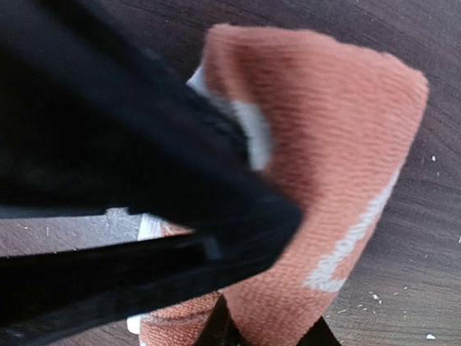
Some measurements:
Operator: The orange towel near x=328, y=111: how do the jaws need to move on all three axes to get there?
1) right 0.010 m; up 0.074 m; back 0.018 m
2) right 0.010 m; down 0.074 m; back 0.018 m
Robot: 1
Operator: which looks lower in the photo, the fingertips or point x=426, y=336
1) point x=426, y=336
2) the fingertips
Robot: 1
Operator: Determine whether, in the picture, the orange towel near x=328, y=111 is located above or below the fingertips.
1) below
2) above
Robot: 2
